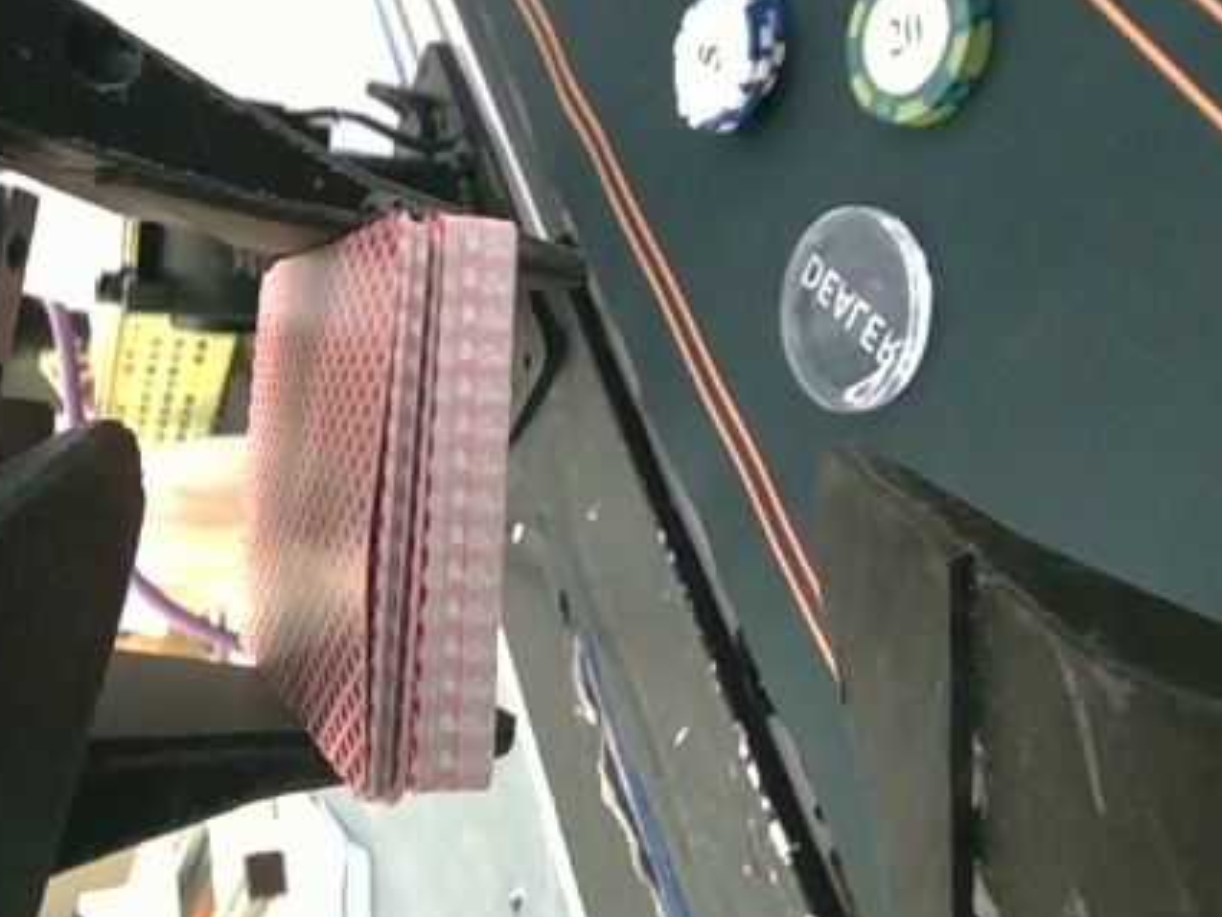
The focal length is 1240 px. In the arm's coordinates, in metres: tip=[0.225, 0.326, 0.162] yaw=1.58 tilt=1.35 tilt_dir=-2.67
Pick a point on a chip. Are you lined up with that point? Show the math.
Chip: at (915, 33)
Going straight down, the gripper lands at: (470, 455)
Error right in the image: about -0.062 m (as if seen from straight overhead; perspective puts the point's pixel right of the landing spot)
Error up in the image: about 0.103 m
Image right, in the arm's axes = (cos(yaw), sin(yaw)) = (cos(1.58), sin(1.58)) = (-0.009, 1.000)
Image up, in the arm's axes = (-sin(yaw), cos(yaw)) = (-1.000, -0.009)
Move = error right * image right + error up * image up = -0.062 * (-0.009, 1.000) + 0.103 * (-1.000, -0.009) = (-0.102, -0.063) m
Goal = tip + move = (0.225, 0.326) + (-0.102, -0.063) = (0.123, 0.263) m
Length of the move = sqrt((-0.102)^2 + (-0.063)^2) = 0.120 m
Lined up (within 0.02 m)? 0.120 >= 0.02, so no
